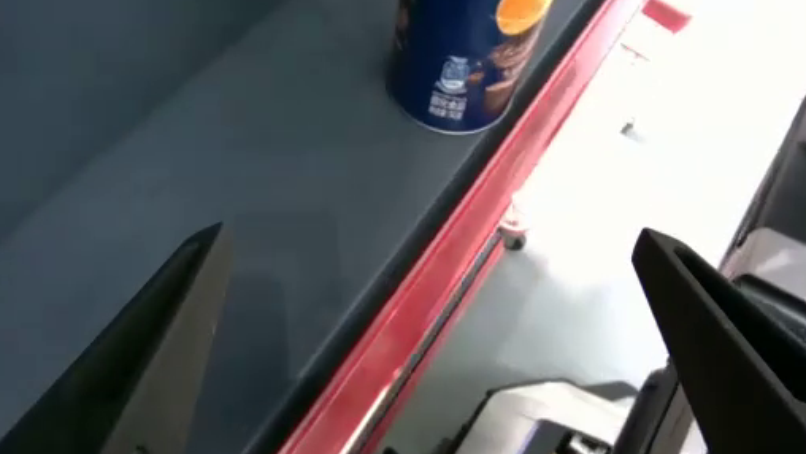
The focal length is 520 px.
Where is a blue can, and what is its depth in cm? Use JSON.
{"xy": [470, 13], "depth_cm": 20.0}
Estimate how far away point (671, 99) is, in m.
1.61
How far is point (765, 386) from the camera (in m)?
0.08
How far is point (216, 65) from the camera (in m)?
0.26
